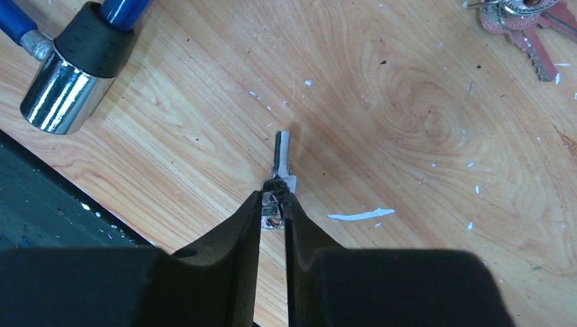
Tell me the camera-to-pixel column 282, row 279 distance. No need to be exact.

7 in.

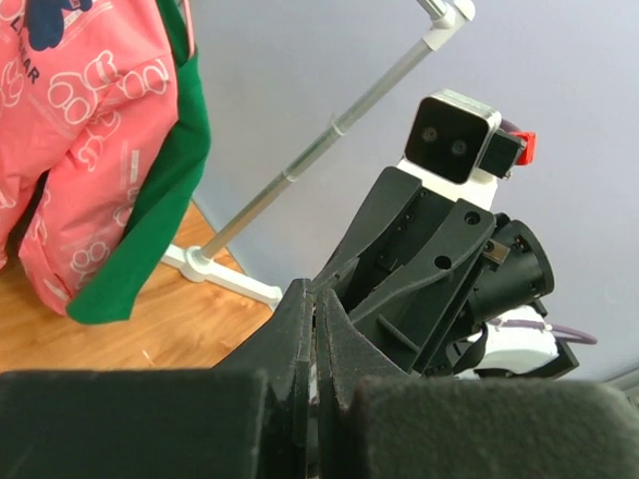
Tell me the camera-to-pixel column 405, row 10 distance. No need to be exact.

30 in.

